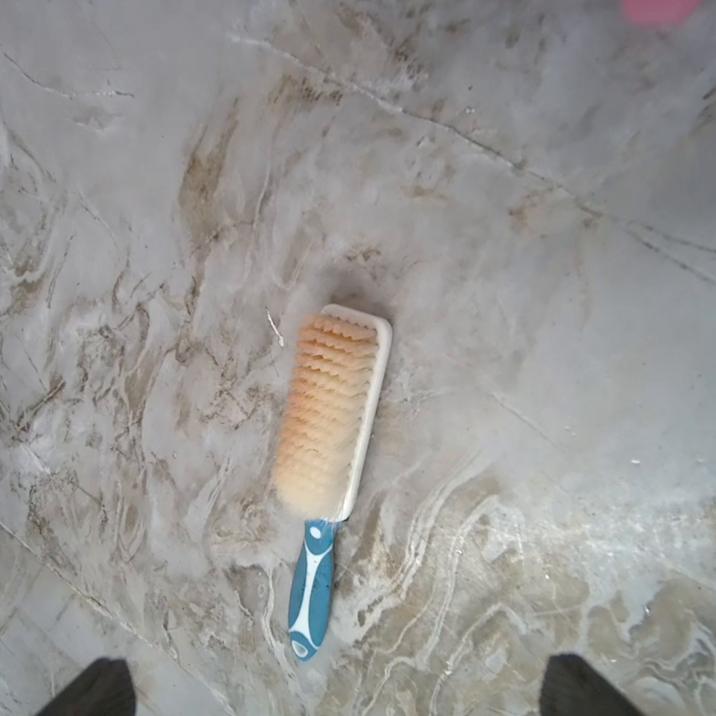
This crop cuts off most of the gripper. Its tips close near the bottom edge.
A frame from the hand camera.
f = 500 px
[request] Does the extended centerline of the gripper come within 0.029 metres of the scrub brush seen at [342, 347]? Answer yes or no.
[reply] yes
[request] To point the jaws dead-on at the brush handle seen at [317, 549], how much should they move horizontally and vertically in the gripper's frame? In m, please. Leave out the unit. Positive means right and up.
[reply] (-0.013, -0.090)
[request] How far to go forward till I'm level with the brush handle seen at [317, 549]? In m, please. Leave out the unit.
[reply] 0.131
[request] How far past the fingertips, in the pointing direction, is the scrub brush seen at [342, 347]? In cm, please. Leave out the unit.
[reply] 12.1
